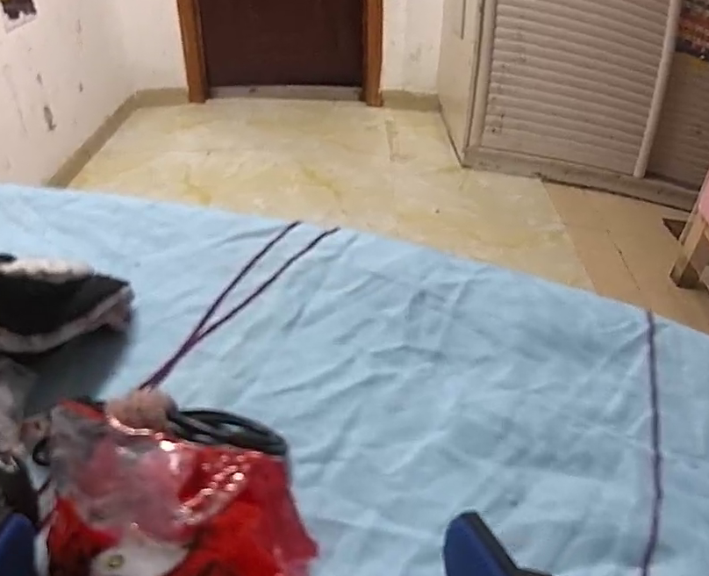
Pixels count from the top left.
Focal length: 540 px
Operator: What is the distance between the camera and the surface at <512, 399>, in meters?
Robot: 0.170 m.
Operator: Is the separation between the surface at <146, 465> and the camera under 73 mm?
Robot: Nope.
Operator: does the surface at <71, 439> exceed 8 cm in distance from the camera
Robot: Yep.
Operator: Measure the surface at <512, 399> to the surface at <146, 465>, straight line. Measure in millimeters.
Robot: 117 mm.
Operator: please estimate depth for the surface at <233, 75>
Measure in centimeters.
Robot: 243.5 cm.
